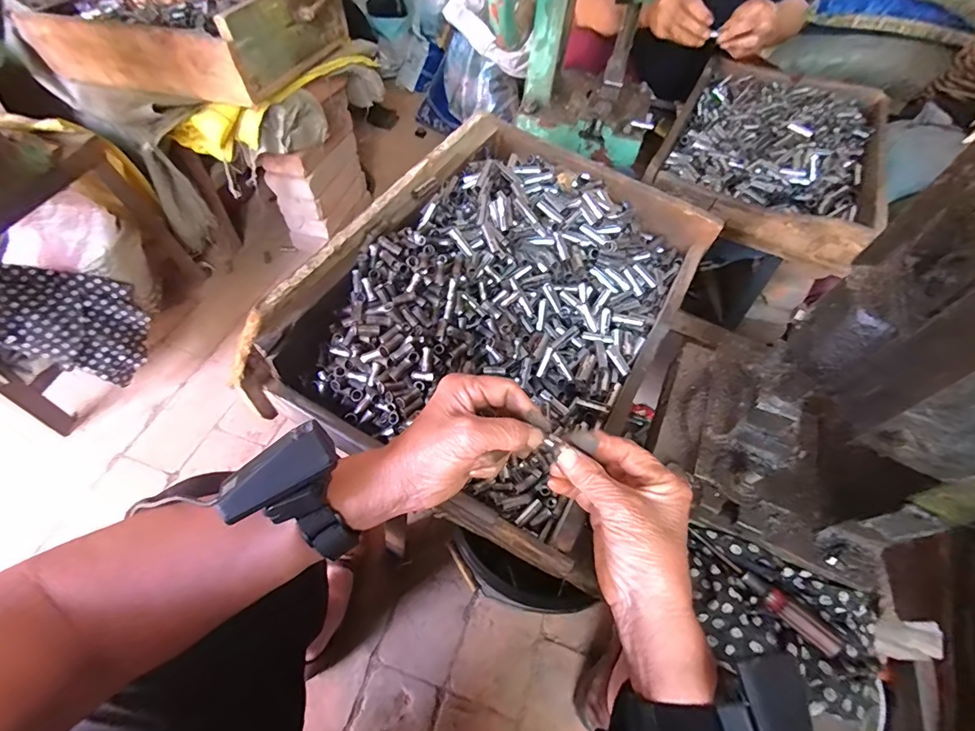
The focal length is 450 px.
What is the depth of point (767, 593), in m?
0.415
